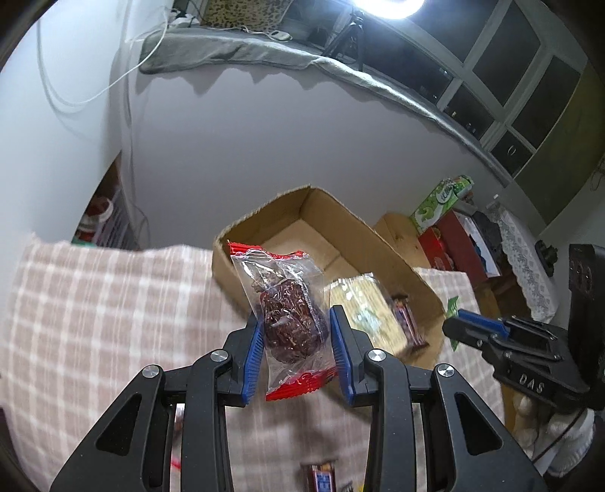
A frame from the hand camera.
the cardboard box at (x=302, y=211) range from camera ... 33.2 cm
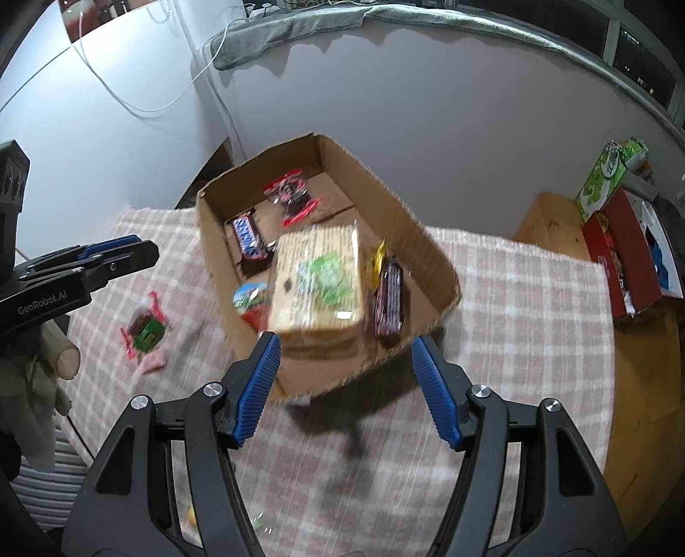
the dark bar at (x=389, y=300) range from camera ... 20.1 cm
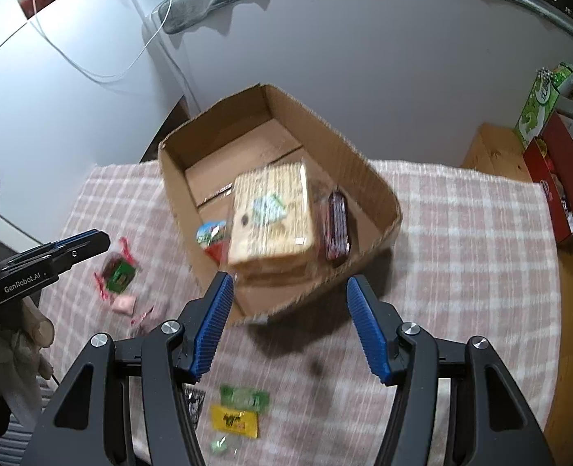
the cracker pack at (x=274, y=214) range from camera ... 22.6 cm
